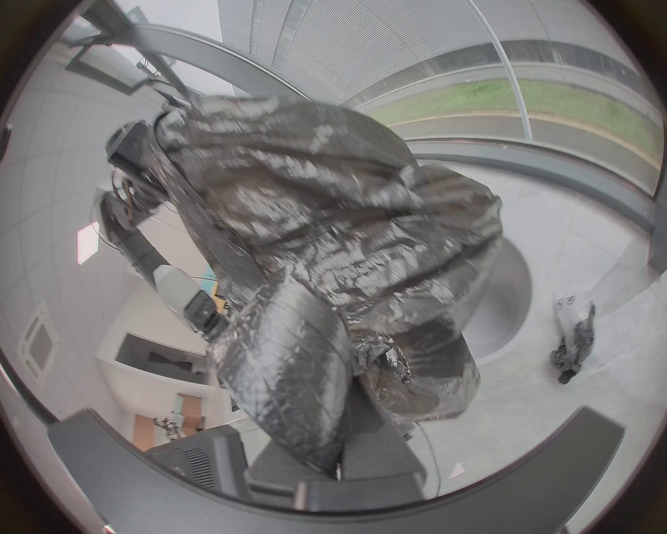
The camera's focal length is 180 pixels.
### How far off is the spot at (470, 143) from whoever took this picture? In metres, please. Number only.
0.465

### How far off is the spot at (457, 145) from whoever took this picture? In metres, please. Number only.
0.509

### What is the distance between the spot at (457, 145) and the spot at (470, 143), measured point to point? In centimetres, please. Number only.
5.3

